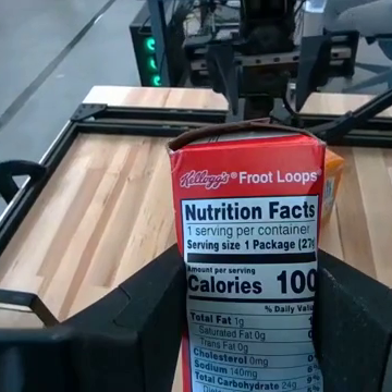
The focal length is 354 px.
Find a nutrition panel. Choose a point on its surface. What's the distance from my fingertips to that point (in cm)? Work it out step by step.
Where the fingertips would meet: at (246, 260), depth ≈ 11.0 cm
Nutrition panel: at (251, 294), depth ≈ 8.9 cm
Forward = object depth − fingertip depth = 8.9 − 11.0 = -2.1 cm
Right of the fingertips ≈ -0.1 cm
Down from the fingertips ≈ 0.5 cm
Straight-line distance = √(forward² + right² + down²) = √((-2.1)² + (-0.1)² + 0.5²) = 2.2 cm
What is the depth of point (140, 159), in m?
0.664
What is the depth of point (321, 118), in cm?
69.2
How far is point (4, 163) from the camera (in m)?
0.598
